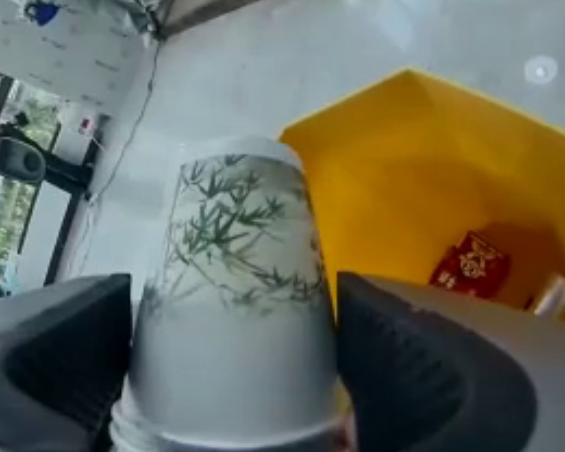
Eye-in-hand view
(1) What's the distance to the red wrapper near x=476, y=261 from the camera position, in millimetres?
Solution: Approximately 363 millimetres.
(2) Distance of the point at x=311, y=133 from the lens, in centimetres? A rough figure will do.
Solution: It's roughly 22 centimetres from the lens.
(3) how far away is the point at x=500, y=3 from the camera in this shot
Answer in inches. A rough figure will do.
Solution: 14 inches from the camera.
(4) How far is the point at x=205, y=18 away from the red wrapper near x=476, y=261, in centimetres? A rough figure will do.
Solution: About 139 centimetres, straight-line.
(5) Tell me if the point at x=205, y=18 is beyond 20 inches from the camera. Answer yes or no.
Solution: yes
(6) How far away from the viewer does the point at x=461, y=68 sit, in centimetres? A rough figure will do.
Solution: I'd say 42 centimetres.
